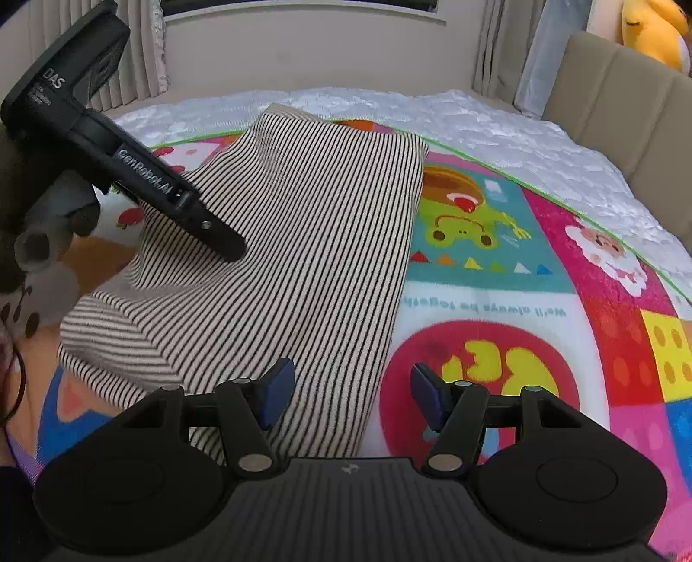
Between the garment near (302, 241) and the white textured bedspread near (497, 126), the one more in the foreground is the garment.
Relative to the camera, the spot at (427, 52) sits at a depth of 46 inches.
Looking at the spot at (354, 423) and the mat near (497, 302), the camera sits closer to the spot at (354, 423).
